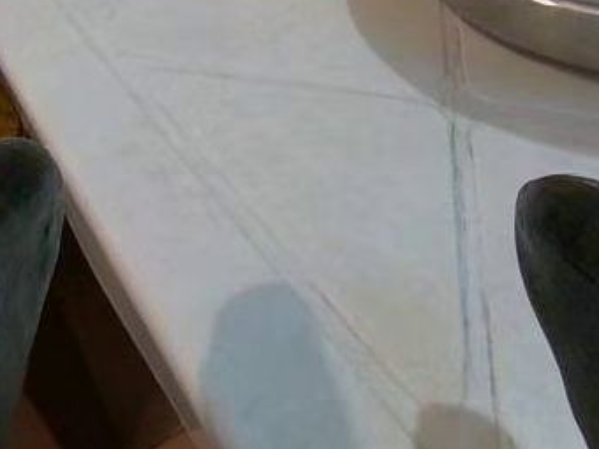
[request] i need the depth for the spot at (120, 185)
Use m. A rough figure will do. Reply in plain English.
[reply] Along the camera's viewing axis, the spot at (120, 185) is 0.19 m out.
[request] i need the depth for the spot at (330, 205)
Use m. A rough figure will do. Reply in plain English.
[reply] Along the camera's viewing axis, the spot at (330, 205) is 0.18 m out.
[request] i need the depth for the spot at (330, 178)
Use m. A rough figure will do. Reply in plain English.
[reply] Along the camera's viewing axis, the spot at (330, 178) is 0.19 m out.
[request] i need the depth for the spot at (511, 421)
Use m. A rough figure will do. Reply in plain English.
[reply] Along the camera's viewing axis, the spot at (511, 421) is 0.14 m out.
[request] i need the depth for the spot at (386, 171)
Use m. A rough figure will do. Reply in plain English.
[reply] Along the camera's viewing axis, the spot at (386, 171) is 0.19 m out.
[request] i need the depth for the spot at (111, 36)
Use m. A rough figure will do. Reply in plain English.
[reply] Along the camera's viewing axis, the spot at (111, 36) is 0.23 m out.
